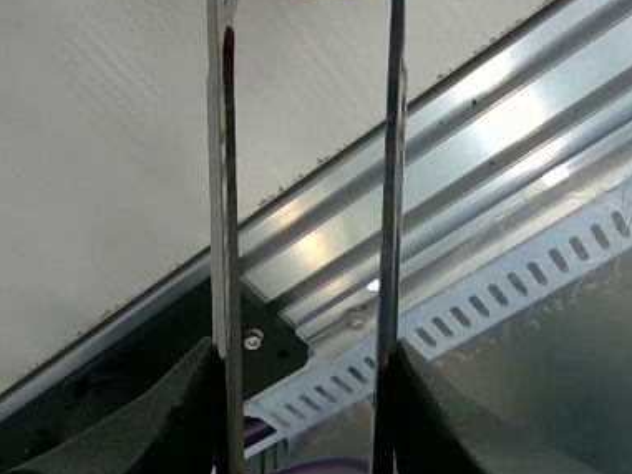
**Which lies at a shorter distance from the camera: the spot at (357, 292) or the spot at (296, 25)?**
the spot at (296, 25)

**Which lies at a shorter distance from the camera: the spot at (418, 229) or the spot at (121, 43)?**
the spot at (121, 43)

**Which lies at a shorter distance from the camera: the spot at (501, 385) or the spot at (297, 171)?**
the spot at (297, 171)

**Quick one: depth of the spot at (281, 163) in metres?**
approximately 0.282 m

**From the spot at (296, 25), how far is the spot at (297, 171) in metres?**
approximately 0.062 m

